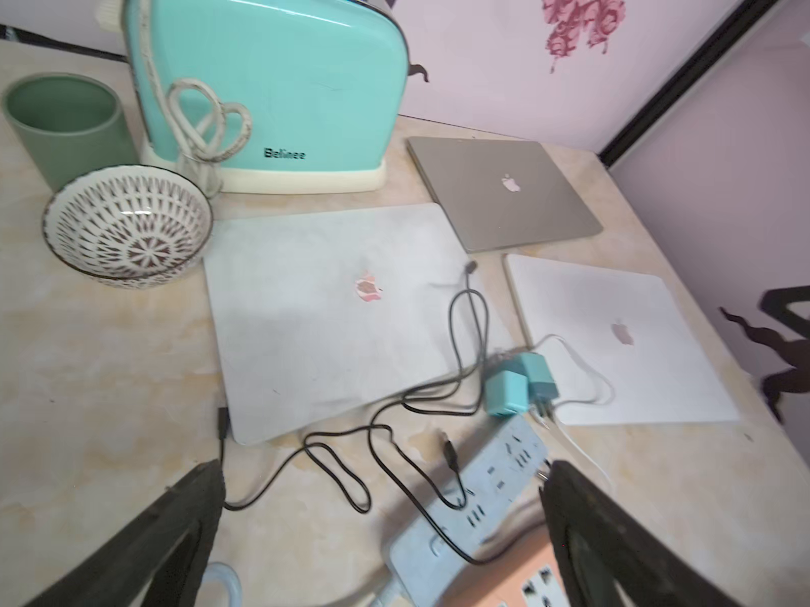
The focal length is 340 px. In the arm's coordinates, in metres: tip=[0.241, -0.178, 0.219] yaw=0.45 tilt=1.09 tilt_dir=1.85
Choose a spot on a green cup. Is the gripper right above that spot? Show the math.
Green cup: at (63, 110)
Going straight down, the gripper lands at: (295, 519)
Offset right in the picture: about -0.257 m
Offset up in the picture: about 0.297 m
Picture right, in the arm's axes = (cos(yaw), sin(yaw)) = (cos(0.45), sin(0.45)) = (0.900, 0.435)
Picture up, in the arm's axes = (-sin(yaw), cos(yaw)) = (-0.435, 0.900)
Move = offset right * picture right + offset up * picture up = -0.257 * (0.900, 0.435) + 0.297 * (-0.435, 0.900) = (-0.360, 0.156) m
New position = tip + move = (0.241, -0.178) + (-0.360, 0.156) = (-0.119, -0.022) m
Length of the move = sqrt((-0.360)^2 + 0.156^2) = 0.392 m
Lined up (within 0.02 m)? 0.392 >= 0.02, so no
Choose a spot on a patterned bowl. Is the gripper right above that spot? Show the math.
Patterned bowl: at (127, 224)
Going straight down, the gripper lands at: (295, 519)
Offset right in the picture: about -0.178 m
Offset up in the picture: about 0.208 m
Picture right, in the arm's axes = (cos(yaw), sin(yaw)) = (cos(0.45), sin(0.45)) = (0.900, 0.435)
Picture up, in the arm's axes = (-sin(yaw), cos(yaw)) = (-0.435, 0.900)
Move = offset right * picture right + offset up * picture up = -0.178 * (0.900, 0.435) + 0.208 * (-0.435, 0.900) = (-0.251, 0.110) m
New position = tip + move = (0.241, -0.178) + (-0.251, 0.110) = (-0.010, -0.068) m
Length of the move = sqrt((-0.251)^2 + 0.110^2) = 0.274 m
Lined up (within 0.02 m)? 0.274 >= 0.02, so no
